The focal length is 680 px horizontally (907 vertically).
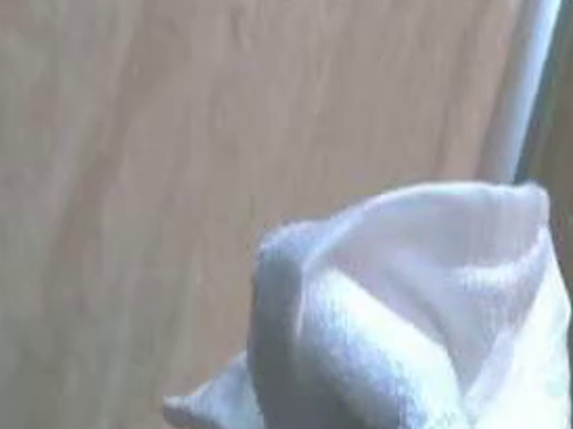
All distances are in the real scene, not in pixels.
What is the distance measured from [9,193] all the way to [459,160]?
422mm

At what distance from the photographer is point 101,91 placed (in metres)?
0.400

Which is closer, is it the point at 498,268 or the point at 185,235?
the point at 498,268

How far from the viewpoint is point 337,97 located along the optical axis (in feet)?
1.727

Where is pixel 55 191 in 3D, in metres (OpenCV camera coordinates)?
(-0.120, -0.009, 0.392)

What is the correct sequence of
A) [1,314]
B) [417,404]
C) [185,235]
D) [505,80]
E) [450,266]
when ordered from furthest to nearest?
[505,80] → [185,235] → [1,314] → [450,266] → [417,404]

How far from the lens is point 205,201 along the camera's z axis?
460mm

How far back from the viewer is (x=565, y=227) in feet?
2.134

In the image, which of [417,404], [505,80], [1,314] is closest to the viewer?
[417,404]

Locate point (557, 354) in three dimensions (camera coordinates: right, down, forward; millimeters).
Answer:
(86, 33, 205)

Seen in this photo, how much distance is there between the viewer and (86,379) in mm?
423

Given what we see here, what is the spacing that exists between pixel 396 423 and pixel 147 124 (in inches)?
11.02

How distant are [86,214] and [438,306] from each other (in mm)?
259

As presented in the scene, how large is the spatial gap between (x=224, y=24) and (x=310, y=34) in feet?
0.250

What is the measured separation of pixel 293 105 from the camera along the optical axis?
19.59 inches

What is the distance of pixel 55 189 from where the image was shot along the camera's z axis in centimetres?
39.2

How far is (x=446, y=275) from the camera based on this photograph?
7.90 inches

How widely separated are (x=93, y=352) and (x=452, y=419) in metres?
0.293

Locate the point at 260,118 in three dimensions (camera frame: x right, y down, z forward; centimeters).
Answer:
(-1.5, -4.9, 47.8)

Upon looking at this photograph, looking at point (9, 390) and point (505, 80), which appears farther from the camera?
point (505, 80)

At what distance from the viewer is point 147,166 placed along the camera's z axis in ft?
1.397

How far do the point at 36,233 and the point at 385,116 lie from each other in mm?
287

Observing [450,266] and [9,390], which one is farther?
[9,390]
